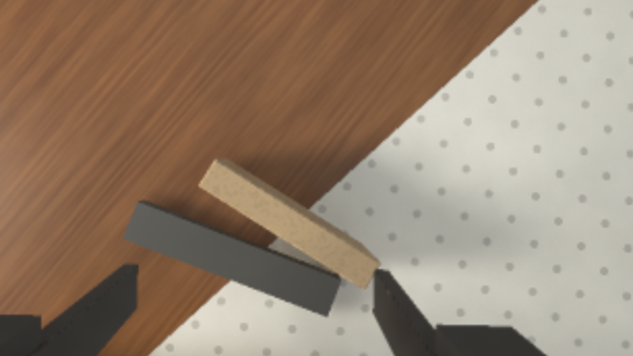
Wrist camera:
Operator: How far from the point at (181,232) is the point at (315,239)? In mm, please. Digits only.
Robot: 72
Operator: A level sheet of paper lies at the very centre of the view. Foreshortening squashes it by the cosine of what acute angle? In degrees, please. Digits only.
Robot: 5
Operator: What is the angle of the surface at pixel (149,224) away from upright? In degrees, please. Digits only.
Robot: 90
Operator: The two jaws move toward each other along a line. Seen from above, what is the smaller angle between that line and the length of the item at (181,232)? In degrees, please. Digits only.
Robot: 20
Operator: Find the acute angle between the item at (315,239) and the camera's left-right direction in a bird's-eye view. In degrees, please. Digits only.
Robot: 32
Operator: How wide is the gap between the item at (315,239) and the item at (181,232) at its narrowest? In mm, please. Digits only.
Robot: 6
